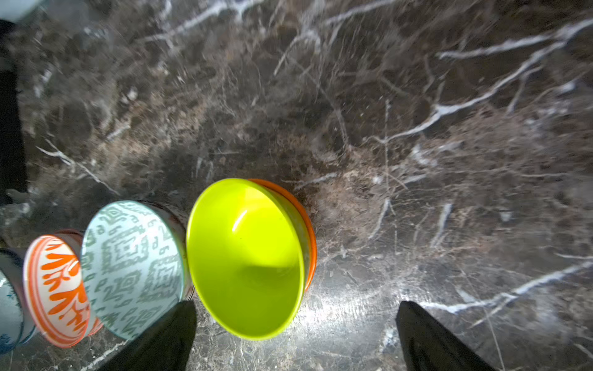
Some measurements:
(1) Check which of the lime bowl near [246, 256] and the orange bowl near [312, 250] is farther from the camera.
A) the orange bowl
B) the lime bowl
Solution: B) the lime bowl
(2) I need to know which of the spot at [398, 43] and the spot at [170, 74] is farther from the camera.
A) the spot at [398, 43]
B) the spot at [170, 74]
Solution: B) the spot at [170, 74]
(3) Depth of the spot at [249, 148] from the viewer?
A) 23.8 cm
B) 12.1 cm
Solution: A) 23.8 cm
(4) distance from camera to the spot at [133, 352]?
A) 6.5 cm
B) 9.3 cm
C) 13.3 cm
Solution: A) 6.5 cm
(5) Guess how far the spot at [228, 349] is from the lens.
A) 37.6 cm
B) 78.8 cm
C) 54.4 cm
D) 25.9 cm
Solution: D) 25.9 cm
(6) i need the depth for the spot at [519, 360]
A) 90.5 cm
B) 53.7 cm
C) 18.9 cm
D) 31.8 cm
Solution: C) 18.9 cm
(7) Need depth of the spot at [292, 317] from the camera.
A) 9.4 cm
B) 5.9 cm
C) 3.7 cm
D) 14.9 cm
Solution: D) 14.9 cm
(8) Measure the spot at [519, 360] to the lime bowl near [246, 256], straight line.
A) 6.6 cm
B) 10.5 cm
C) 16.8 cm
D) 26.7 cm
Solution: D) 26.7 cm
